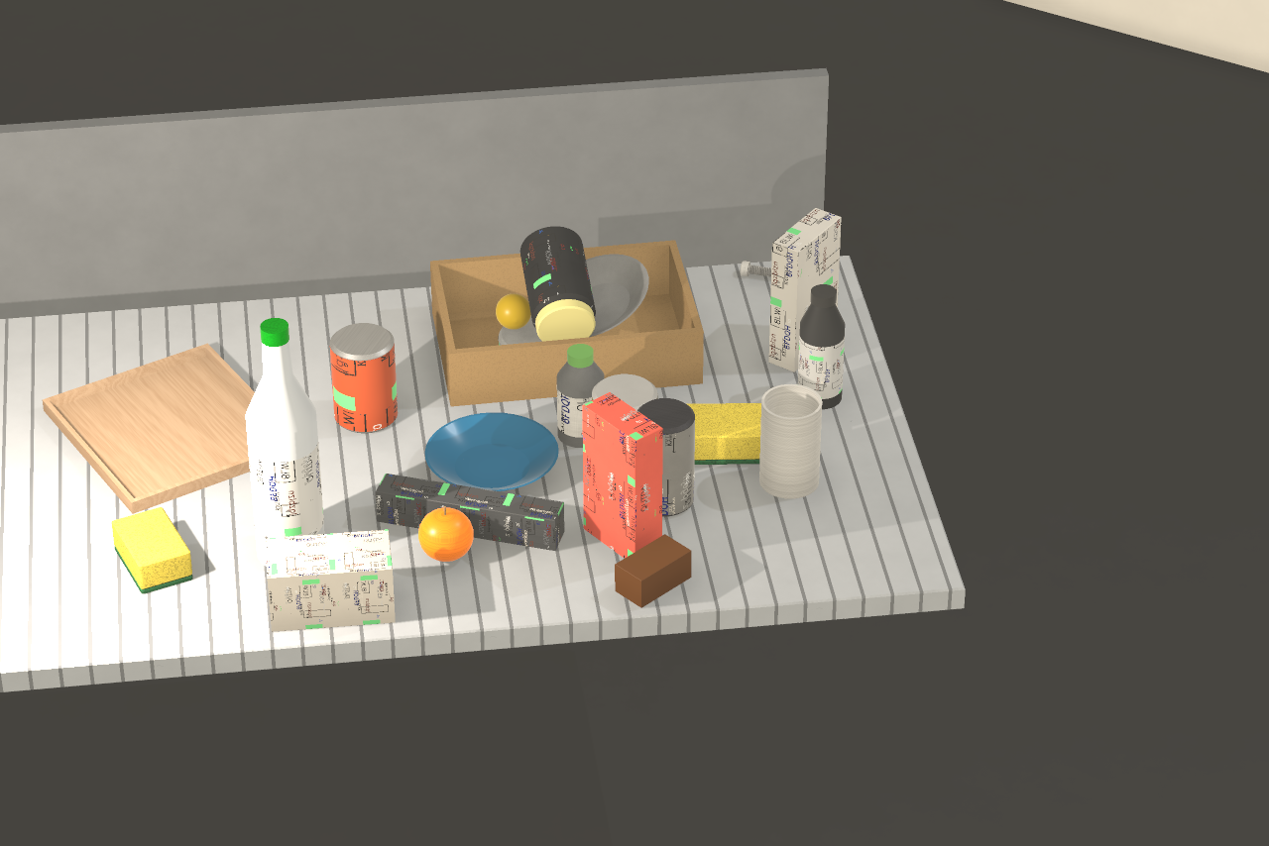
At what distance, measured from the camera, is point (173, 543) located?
12.071 feet

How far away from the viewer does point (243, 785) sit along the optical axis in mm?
4500

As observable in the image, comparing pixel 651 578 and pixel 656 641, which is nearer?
pixel 651 578

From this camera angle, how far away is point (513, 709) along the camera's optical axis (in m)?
4.62

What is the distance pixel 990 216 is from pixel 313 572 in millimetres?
2323

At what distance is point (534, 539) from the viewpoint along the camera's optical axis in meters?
3.73

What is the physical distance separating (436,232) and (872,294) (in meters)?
1.25

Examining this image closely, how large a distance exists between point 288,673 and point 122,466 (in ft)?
2.92

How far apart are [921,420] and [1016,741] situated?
0.75 meters

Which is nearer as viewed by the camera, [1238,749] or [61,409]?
[61,409]

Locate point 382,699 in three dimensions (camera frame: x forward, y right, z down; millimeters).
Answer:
(4641, -347, 381)

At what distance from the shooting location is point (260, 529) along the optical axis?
3.69m

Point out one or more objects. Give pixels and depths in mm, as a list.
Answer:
- sponge (152, 550): 3669 mm

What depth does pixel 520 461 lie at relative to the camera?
3.86 meters

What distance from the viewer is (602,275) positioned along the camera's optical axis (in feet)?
13.32

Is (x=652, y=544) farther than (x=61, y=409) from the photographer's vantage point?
No

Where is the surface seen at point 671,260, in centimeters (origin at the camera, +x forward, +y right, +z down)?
(409.4, 4.5, -19.8)

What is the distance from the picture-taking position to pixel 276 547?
3.62m
